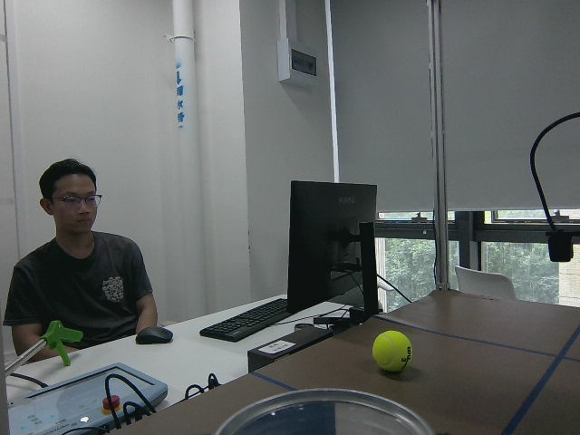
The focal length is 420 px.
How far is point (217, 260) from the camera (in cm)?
250.1
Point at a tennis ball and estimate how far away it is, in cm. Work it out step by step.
Position in the image: (391, 346)
Opposite edges: (392, 331), (392, 371)
Span in pixels = 371 - 331 = 40 px
Physical span: about 6.6 cm
Distance from the camera = focal length * physical span / span in pixels = 420 * 6.6 / 40 = 69.3 cm
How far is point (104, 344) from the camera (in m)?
1.216
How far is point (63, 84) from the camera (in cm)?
223.7
